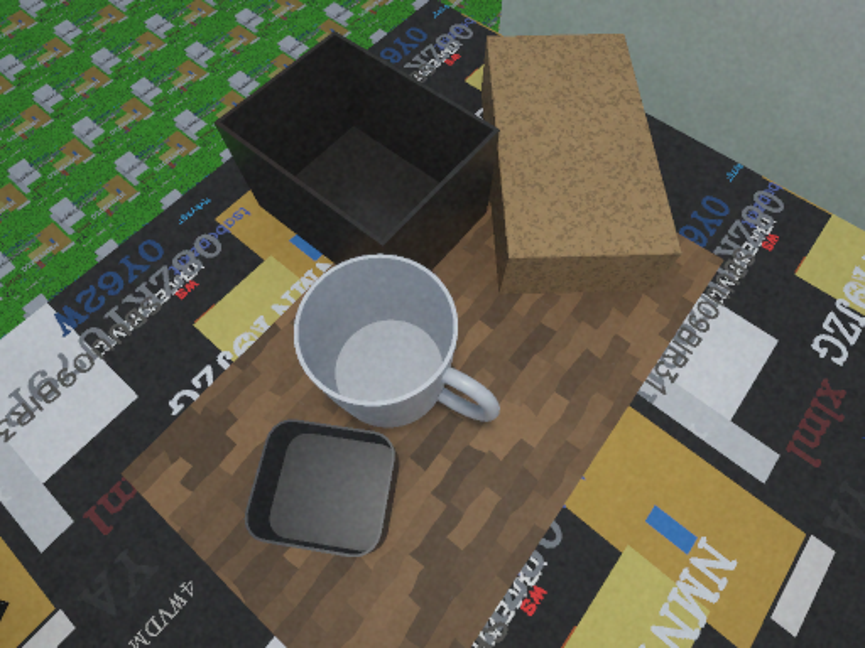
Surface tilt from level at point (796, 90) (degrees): 90
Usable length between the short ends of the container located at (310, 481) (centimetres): 7.9
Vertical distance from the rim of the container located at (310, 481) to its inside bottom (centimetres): 4.1
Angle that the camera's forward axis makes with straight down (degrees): 23
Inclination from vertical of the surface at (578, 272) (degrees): 0
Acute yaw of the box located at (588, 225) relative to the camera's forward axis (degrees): 0
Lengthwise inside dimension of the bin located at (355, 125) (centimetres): 15.2
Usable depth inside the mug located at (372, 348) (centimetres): 8.4
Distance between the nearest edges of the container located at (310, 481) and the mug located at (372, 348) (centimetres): 0.7
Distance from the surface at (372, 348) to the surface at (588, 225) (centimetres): 18.1
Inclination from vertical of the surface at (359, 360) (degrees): 90
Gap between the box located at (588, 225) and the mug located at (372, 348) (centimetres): 6.1
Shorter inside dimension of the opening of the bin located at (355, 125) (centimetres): 11.4
